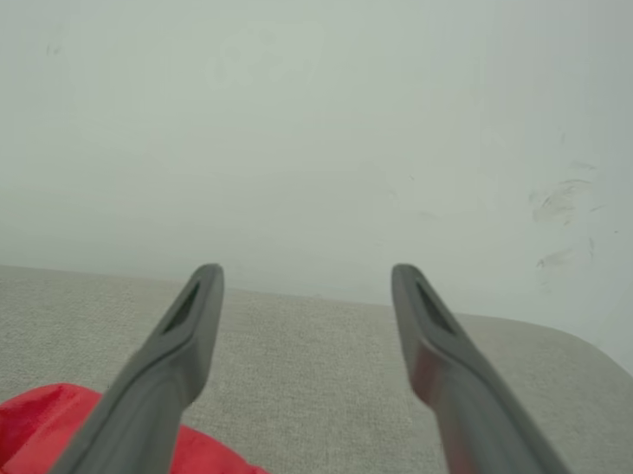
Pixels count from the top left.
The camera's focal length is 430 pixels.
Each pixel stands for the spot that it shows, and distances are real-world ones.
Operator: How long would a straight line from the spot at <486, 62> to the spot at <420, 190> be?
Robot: Approximately 7.4 inches.
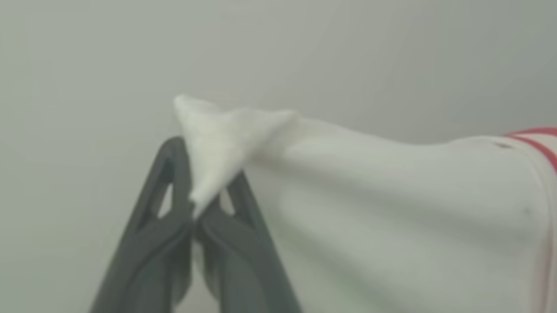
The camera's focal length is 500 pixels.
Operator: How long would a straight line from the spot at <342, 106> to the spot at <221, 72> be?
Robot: Approximately 5.5 inches.
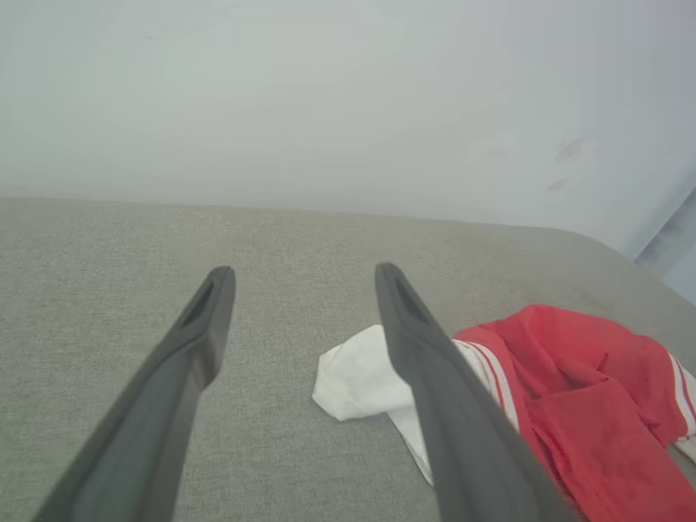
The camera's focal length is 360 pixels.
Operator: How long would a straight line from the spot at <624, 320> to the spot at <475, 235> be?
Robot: Approximately 8.0 inches.
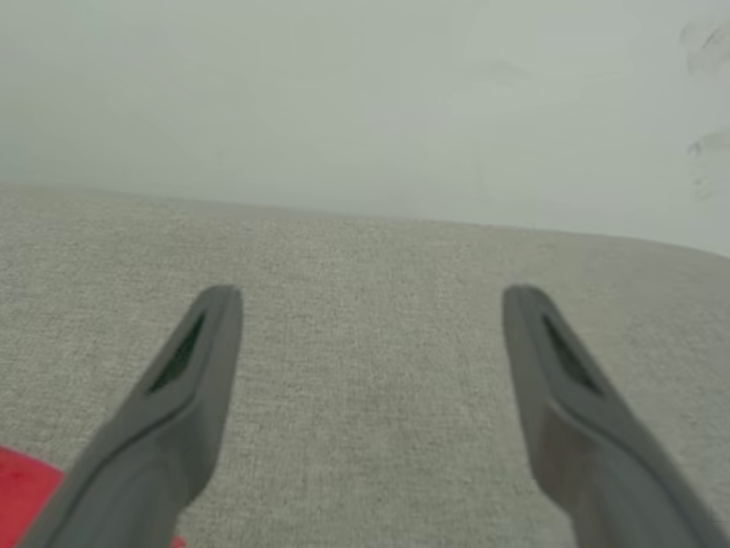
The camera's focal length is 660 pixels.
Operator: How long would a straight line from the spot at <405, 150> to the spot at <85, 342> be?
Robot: Approximately 14.8 inches.
